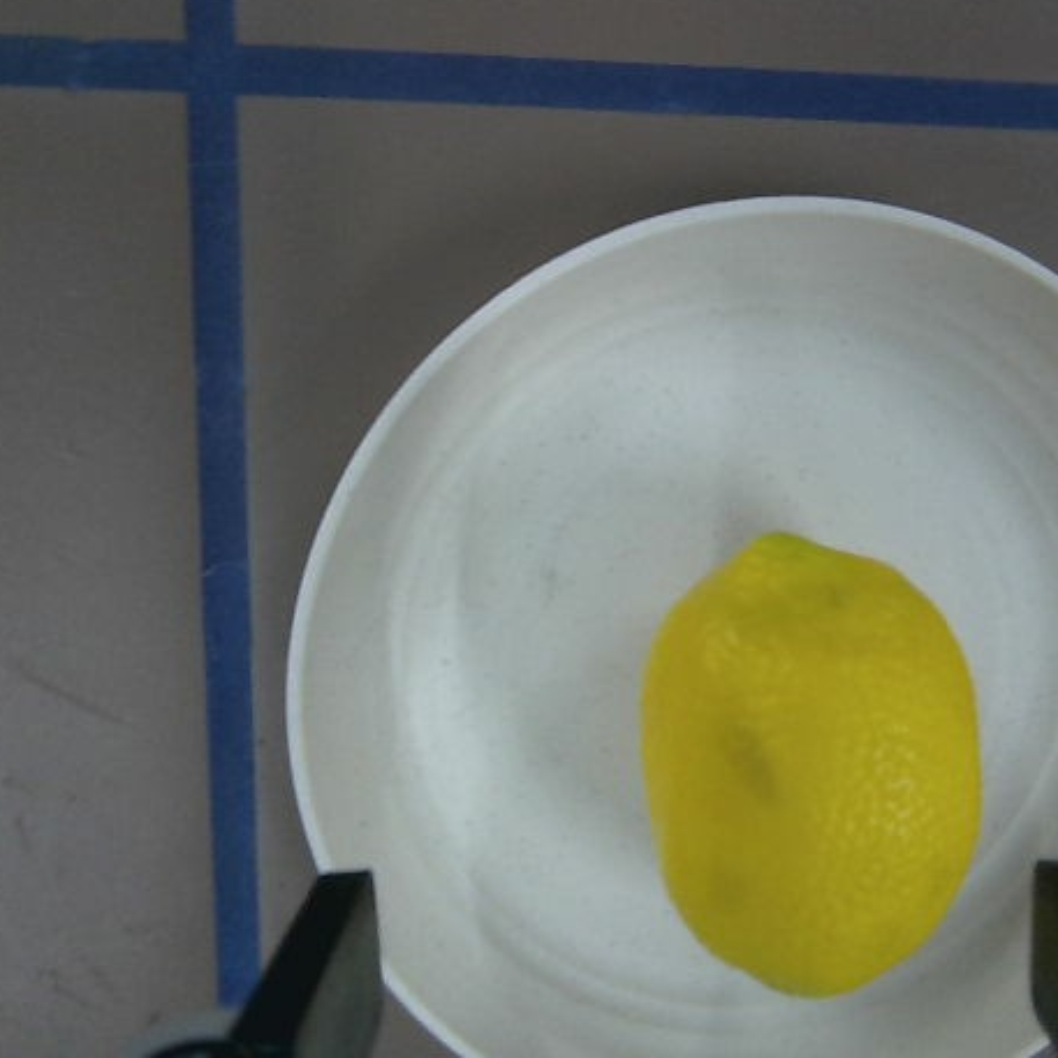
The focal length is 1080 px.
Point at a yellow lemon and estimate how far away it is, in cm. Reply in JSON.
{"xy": [809, 758], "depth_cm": 17.8}
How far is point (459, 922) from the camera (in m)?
0.232
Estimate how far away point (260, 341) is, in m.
0.225
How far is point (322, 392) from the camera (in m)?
0.227
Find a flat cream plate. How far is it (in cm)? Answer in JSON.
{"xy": [522, 644], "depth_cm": 23.4}
